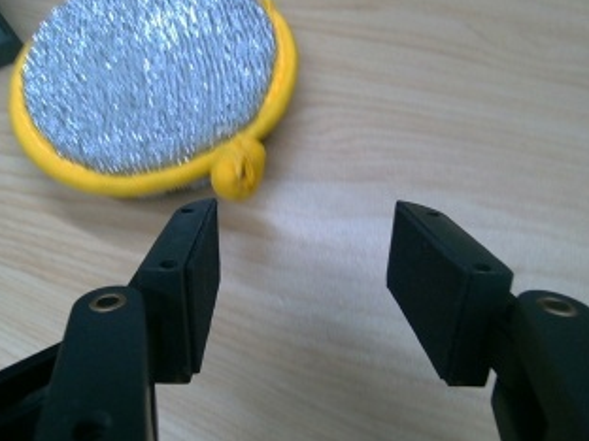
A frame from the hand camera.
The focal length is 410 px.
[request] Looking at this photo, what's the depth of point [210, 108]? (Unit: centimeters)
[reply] Somewhere near 14.4 centimeters.
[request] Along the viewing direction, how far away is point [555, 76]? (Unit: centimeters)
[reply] 18.9 centimeters, roughly.
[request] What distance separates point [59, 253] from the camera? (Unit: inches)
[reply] I'd say 6.1 inches.
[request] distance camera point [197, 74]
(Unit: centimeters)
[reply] 15.1 centimeters, roughly.
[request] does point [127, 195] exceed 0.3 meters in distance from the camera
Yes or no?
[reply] no
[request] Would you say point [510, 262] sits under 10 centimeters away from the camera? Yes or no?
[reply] no
